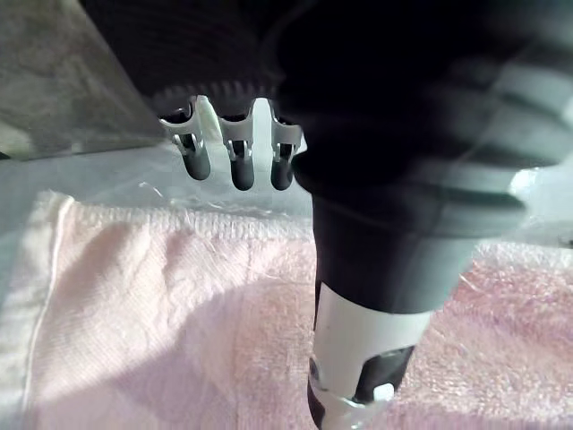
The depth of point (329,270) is 6.3 cm.
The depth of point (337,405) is 8.0 cm.
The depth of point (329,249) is 6.0 cm.
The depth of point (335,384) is 7.8 cm.
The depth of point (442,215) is 5.1 cm.
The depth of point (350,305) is 6.3 cm.
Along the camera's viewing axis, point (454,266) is 6.1 cm out.
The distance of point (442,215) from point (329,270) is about 2.6 cm.
